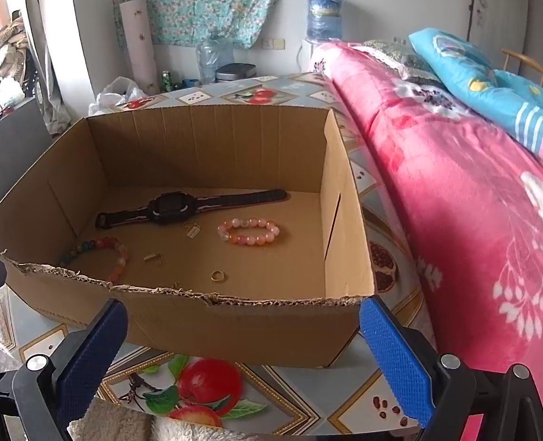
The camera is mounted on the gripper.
How much more distant than pixel (260,241) is pixel (138,50)?
1372mm
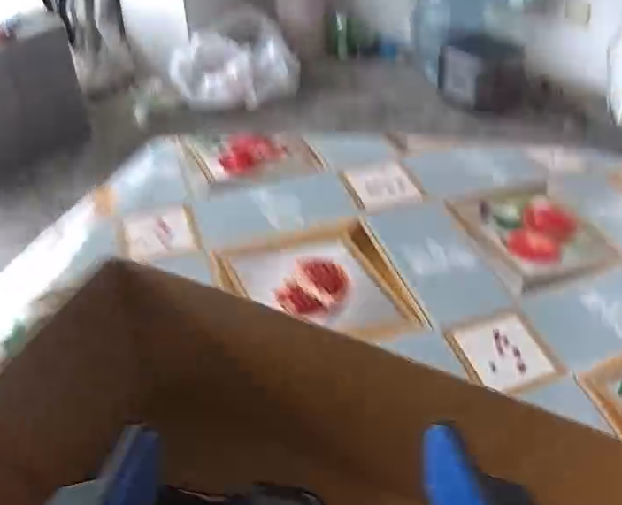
How much more distant than pixel (3,307) is pixel (397,7)?
1672mm
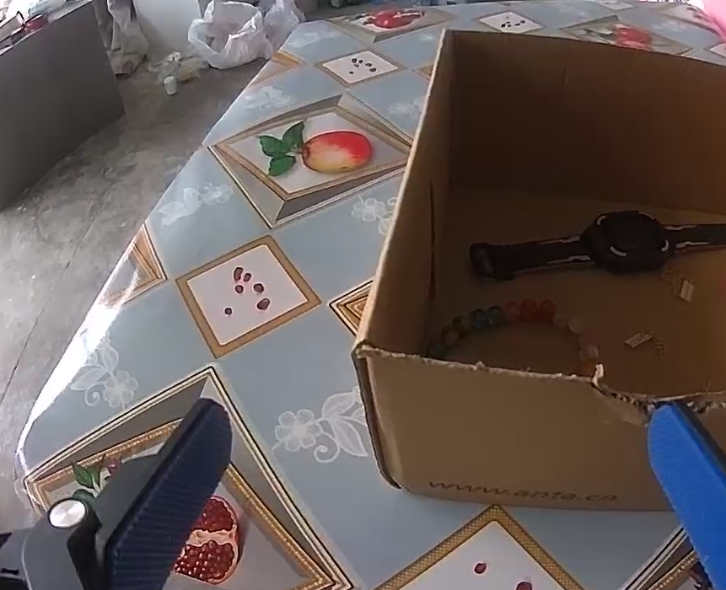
How much more distant than pixel (539,407) is pixel (113,335)?
157mm
